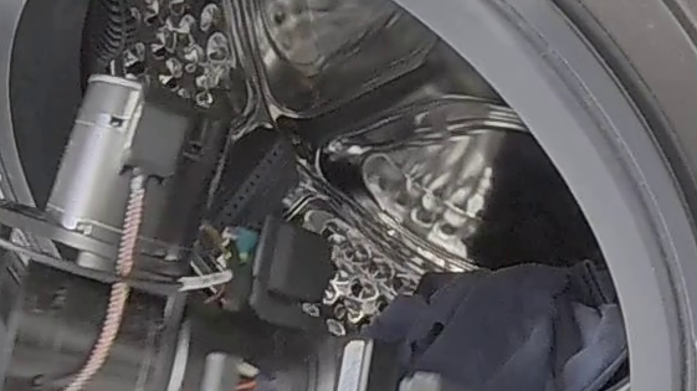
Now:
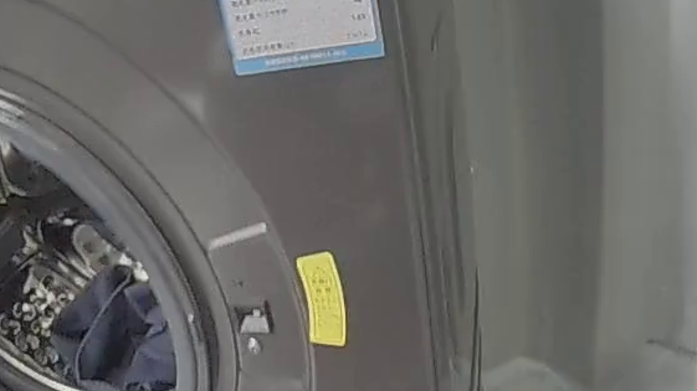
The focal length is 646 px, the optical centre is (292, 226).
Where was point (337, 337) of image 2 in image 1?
out of view
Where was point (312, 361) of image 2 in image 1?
out of view
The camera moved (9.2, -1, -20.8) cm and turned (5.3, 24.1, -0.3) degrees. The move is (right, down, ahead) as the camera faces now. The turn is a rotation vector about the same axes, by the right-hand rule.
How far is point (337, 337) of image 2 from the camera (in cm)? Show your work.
Same point in image 1: out of view, so can't triangulate
Depth by eye ≈ 34.0 cm
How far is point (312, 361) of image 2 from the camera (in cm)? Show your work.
Same point in image 1: out of view, so can't triangulate
Depth by eye ≈ 35.6 cm
